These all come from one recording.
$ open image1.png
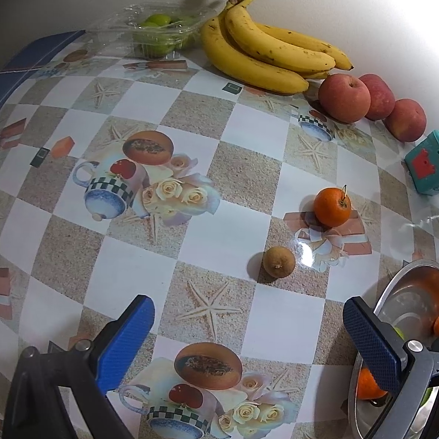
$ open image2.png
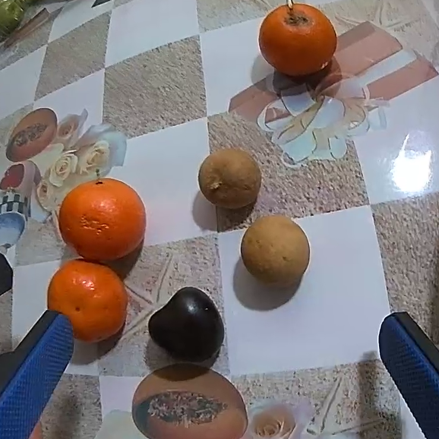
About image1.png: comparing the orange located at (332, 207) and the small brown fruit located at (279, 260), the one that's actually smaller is the small brown fruit.
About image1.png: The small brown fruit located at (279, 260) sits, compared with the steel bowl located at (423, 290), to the left in the photo.
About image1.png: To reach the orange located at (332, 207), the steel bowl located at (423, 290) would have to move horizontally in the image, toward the left.
